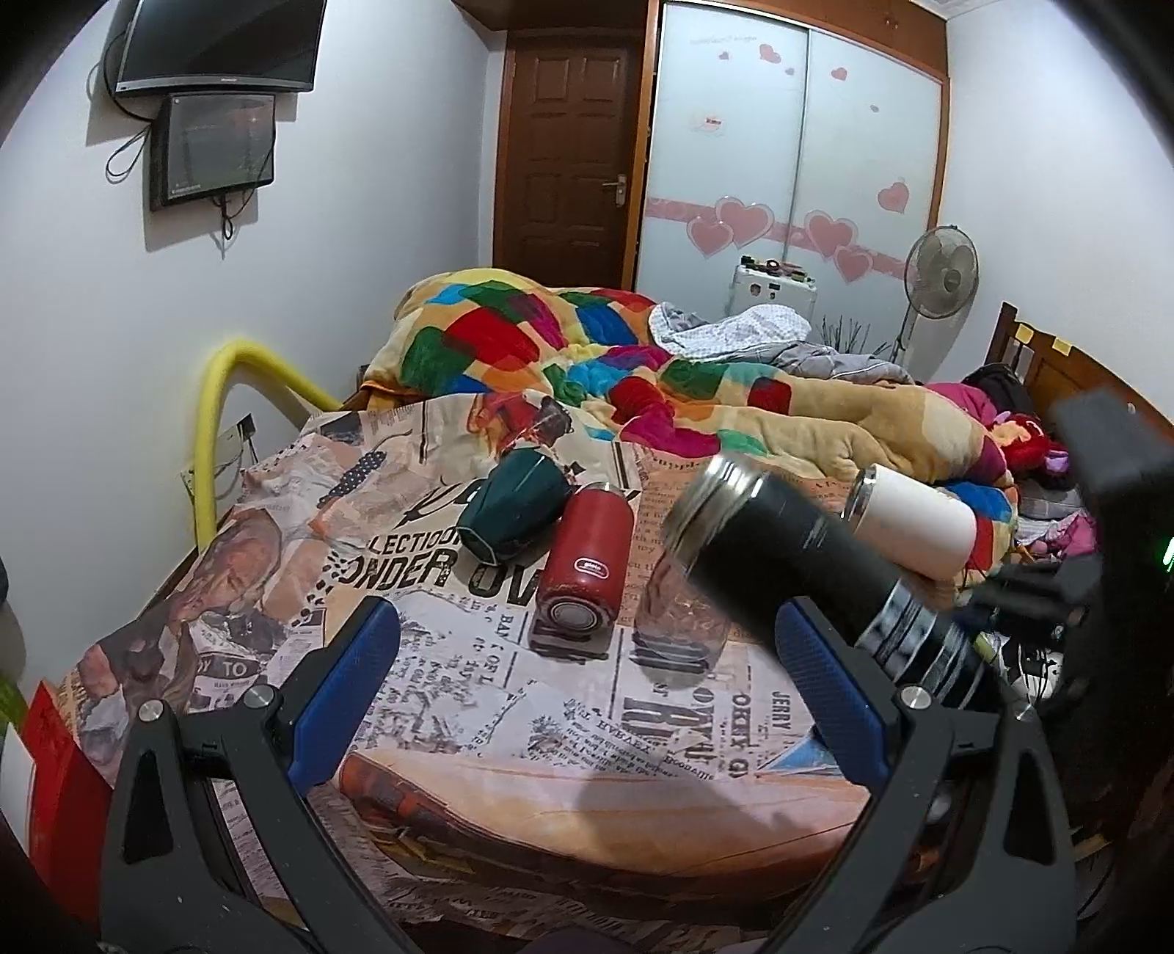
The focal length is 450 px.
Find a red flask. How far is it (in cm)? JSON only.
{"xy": [580, 591], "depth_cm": 29.0}
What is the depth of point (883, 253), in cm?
170.3
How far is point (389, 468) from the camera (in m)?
0.625
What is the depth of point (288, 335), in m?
1.199
